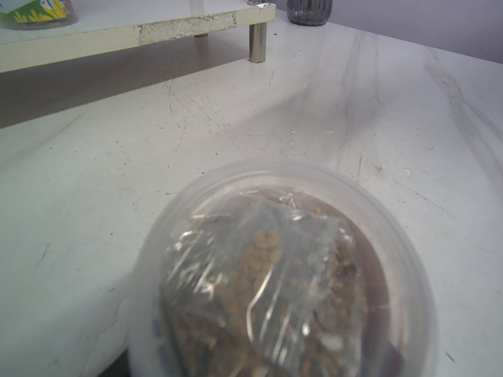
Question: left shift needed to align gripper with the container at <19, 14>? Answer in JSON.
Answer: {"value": true}

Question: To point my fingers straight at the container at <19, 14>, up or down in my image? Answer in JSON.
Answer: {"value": "up"}

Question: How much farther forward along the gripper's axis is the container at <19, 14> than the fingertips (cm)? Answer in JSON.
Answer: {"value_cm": 13.3}

